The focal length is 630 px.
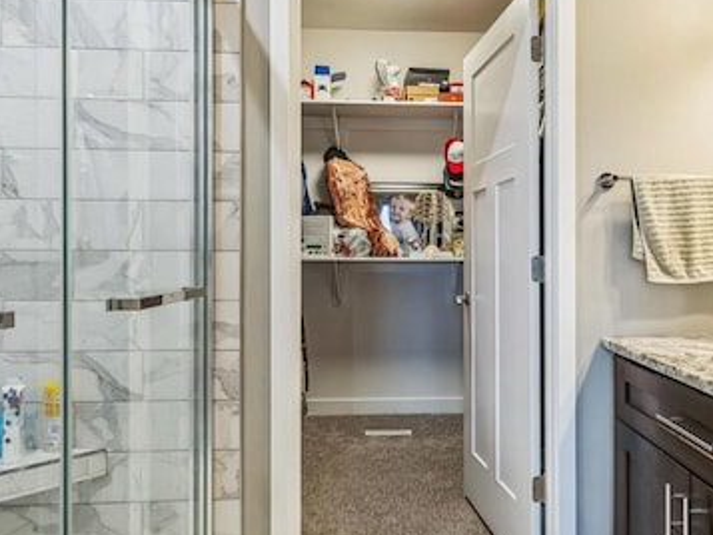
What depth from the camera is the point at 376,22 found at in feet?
12.9

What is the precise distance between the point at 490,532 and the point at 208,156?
1804 mm

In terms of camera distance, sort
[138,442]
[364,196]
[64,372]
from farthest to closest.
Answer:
[364,196], [138,442], [64,372]

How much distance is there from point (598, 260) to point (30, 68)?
173 centimetres

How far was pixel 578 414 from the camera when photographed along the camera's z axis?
198 centimetres

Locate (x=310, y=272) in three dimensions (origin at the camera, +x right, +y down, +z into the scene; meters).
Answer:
(-0.28, 0.03, 4.23)

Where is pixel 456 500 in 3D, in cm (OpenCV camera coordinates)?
(47, 106, 289)

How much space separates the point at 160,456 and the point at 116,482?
0.14m

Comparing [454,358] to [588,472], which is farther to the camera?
[454,358]

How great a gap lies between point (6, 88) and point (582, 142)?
1.69 meters

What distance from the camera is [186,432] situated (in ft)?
6.40

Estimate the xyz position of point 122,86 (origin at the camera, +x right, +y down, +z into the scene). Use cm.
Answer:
(-62, -49, 177)

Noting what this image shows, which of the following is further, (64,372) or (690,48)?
(690,48)

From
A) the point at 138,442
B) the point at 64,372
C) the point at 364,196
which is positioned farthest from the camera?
the point at 364,196

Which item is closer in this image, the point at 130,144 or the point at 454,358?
the point at 130,144

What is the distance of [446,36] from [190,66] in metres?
2.57

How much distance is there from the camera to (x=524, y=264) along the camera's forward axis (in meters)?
2.13

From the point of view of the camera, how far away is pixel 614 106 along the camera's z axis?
194cm

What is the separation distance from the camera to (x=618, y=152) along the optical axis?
76.8 inches

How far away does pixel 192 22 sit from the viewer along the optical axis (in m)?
1.92

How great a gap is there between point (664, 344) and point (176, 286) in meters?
1.44

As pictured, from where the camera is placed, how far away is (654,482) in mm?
1663

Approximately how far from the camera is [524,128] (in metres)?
2.11
